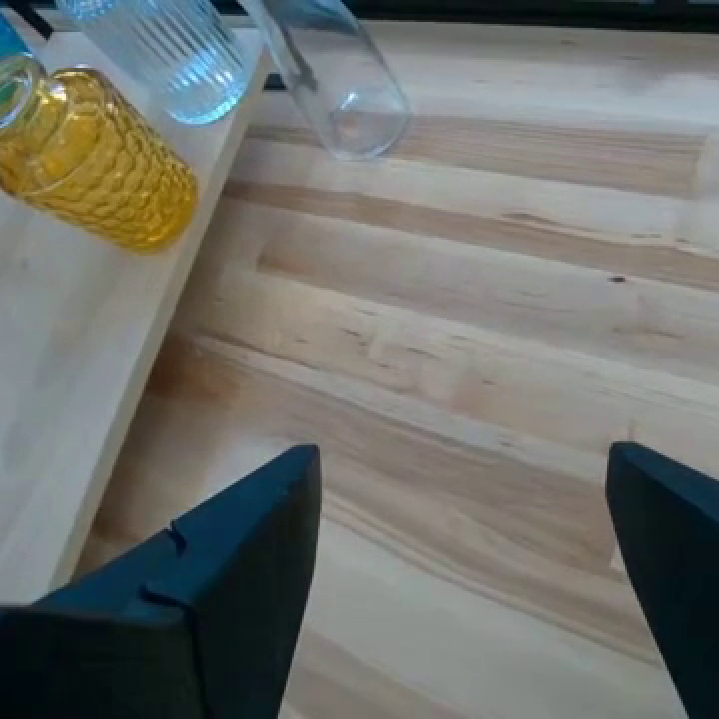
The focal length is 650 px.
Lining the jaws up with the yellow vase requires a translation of 16.2 cm to the left and 3.4 cm up.
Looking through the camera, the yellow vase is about 30.0 cm away.
